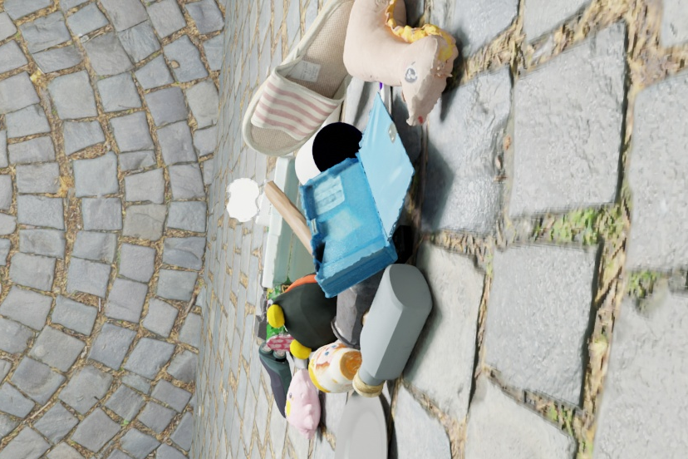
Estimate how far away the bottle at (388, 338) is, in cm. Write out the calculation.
Edges: (417, 268), (363, 394)
Real span ≈ 14.6 cm
Apparent span = sqrt((417 - 363)^2 + (394 - 268)^2) = 137 px
Focal length ≈ 760 px
Distance from the camera = focal length * real span / apparent span = 760 * 14.6 / 137 = 81.0 cm
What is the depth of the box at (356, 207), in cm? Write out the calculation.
Edges: (378, 95), (327, 296)
Real span ≈ 23.4 cm
Apparent span = sqrt((378 - 327)^2 + (296 - 95)^2) = 207 px
Distance from the camera = focal length * real span / apparent span = 760 * 23.4 / 207 = 85.9 cm
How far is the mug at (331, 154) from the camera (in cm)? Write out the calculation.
Edges: (294, 165), (361, 132)
Real span ≈ 10.1 cm
Apparent span = sqrt((361 - 294)^2 + (165 - 132)^2) = 75 px
Distance from the camera = focal length * real span / apparent span = 760 * 10.1 / 75 = 102.3 cm
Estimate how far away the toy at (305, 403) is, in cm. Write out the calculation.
Edges: (303, 368), (303, 436)
Real span ≈ 10.2 cm
Apparent span = 436 - 368 = 68 px
Distance from the camera = focal length * real span / apparent span = 760 * 10.2 / 68 = 114.0 cm
